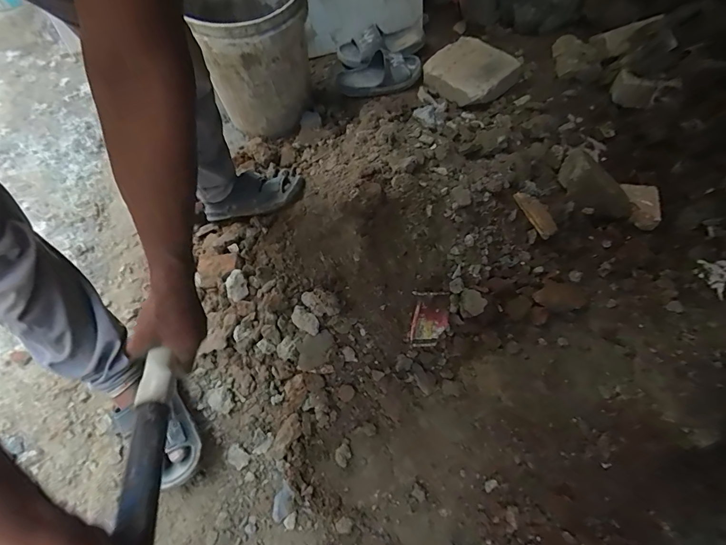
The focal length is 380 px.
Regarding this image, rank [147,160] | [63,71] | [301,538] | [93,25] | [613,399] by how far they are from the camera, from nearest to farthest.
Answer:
[93,25] < [147,160] < [301,538] < [613,399] < [63,71]

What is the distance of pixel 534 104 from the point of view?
43.89 inches

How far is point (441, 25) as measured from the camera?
1261 mm

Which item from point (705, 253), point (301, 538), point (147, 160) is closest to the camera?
point (147, 160)

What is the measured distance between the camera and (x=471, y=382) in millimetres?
761

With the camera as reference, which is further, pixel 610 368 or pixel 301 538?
pixel 610 368

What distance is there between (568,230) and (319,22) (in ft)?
3.371

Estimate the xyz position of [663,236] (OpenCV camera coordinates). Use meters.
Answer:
(0.688, -0.083, 0.860)

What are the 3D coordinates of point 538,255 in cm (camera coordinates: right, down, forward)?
(39.5, -3.9, 84.8)

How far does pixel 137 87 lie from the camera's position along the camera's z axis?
0.941ft

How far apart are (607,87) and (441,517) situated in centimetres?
124.0

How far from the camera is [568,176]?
33.58 inches

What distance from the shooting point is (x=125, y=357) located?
2.050ft

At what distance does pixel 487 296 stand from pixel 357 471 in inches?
16.13

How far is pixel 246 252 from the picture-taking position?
799 mm

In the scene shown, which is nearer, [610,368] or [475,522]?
[475,522]

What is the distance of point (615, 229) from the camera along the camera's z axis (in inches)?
33.70

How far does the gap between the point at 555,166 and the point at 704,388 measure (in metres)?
0.576

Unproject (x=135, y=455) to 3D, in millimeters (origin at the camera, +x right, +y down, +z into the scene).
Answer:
(-207, 166, 342)

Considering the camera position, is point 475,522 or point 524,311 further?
point 524,311

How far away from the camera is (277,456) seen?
673 mm

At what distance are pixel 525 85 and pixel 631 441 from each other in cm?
95.6

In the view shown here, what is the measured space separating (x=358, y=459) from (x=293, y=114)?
0.902 meters
